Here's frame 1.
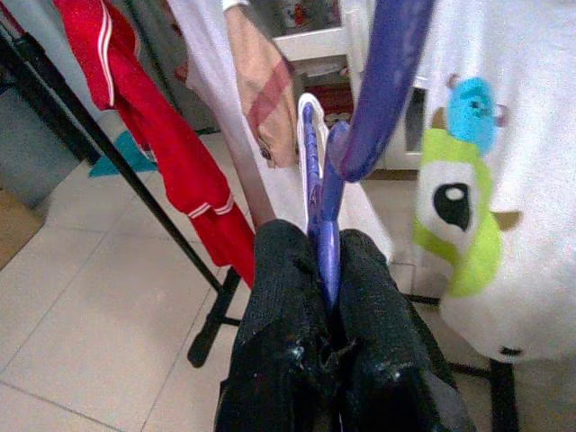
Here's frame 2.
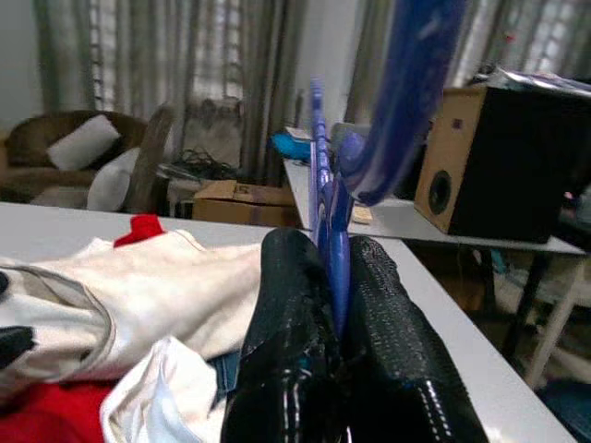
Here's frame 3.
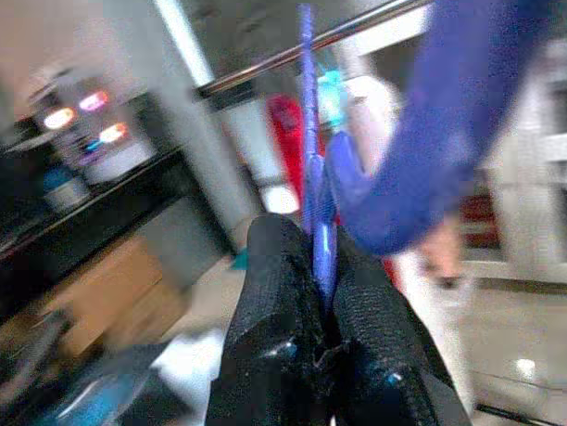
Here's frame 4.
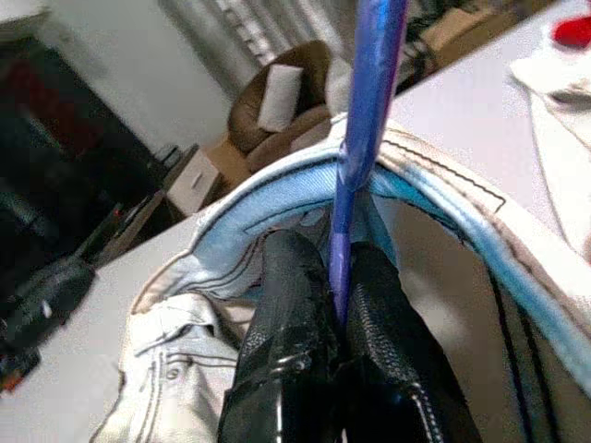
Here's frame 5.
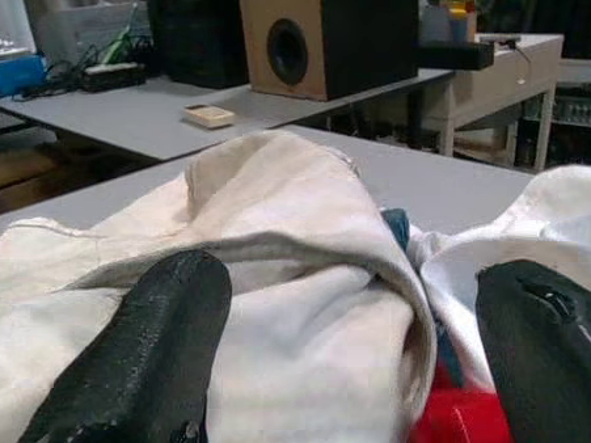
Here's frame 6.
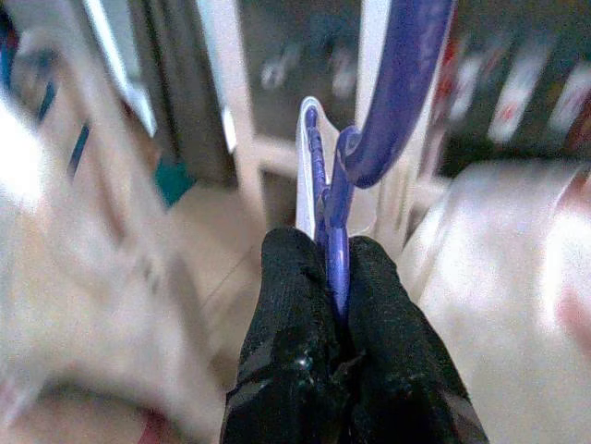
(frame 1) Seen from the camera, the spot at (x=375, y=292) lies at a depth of 3 in.
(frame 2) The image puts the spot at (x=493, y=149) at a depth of 33 in.
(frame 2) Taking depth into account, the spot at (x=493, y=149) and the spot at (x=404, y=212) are 12 in apart.
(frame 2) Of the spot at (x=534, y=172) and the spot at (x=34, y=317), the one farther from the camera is the spot at (x=534, y=172).
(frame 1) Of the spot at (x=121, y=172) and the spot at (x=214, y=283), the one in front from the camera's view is the spot at (x=121, y=172).
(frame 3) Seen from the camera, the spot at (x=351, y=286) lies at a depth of 3 in.
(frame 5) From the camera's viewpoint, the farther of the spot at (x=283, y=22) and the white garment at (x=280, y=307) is the spot at (x=283, y=22).
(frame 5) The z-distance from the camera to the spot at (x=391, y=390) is 5 in.
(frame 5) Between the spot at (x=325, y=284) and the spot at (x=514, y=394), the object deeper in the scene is the spot at (x=325, y=284).
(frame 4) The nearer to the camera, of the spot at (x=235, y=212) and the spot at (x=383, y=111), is the spot at (x=383, y=111).
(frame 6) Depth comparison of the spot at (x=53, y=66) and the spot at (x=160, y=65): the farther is the spot at (x=160, y=65).
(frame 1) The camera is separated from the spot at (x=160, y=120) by 15 in.
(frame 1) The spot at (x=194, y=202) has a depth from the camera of 19 in.
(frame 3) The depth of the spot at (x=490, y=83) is 2 in.
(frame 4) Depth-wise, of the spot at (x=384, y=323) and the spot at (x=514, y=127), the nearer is the spot at (x=384, y=323).
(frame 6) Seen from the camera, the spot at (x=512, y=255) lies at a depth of 8 in.
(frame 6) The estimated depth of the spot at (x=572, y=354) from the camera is 8 in.
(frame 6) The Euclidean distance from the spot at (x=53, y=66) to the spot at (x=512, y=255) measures 13 in.
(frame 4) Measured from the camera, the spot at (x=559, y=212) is 11 in away.
